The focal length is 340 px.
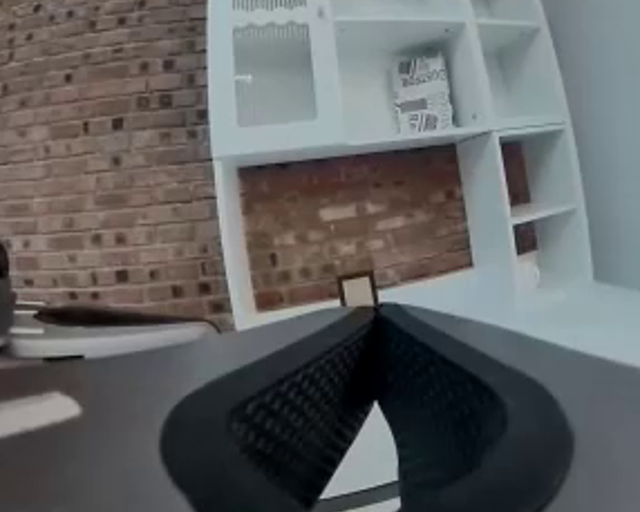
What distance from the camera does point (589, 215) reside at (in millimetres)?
1024

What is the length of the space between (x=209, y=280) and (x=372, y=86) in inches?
30.46

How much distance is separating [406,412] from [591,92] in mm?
1297

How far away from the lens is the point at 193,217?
3.339 feet

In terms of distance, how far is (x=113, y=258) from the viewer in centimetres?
101.8

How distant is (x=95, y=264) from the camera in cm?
101.7

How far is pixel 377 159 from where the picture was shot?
3.379 feet

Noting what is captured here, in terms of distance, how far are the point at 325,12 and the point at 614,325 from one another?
3.272 ft

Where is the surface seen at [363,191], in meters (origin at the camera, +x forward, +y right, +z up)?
(1.044, 0.135, 0.199)

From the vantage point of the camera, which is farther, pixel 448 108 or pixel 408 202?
pixel 408 202

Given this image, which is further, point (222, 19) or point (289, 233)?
point (289, 233)

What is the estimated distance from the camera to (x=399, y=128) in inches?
36.71

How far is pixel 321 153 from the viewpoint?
2.740ft

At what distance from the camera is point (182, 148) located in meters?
0.977

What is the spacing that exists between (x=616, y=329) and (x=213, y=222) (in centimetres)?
107.8

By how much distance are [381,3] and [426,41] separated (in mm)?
225

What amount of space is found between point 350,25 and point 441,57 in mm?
306

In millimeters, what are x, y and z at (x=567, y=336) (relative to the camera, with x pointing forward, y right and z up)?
(657, 527, -215)

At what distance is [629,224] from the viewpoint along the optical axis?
2.839ft

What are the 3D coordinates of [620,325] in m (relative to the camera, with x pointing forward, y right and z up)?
(0.608, 0.646, -0.209)

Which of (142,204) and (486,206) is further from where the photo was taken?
(142,204)
